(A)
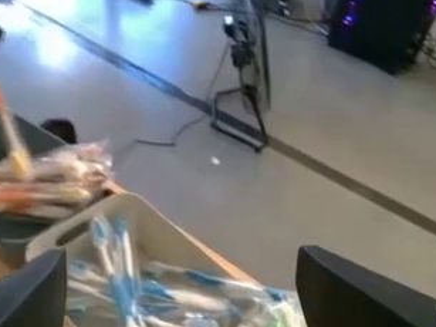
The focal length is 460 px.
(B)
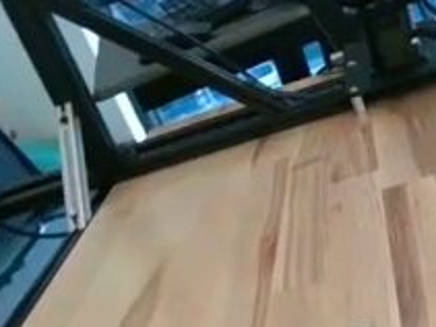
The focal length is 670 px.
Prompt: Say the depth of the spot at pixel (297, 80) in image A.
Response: 8.6 ft

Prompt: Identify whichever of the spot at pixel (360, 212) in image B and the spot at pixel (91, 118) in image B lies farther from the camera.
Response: the spot at pixel (91, 118) in image B

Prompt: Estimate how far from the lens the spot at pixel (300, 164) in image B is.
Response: 2.2 ft

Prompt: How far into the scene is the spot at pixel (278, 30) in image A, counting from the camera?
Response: 10.0 ft

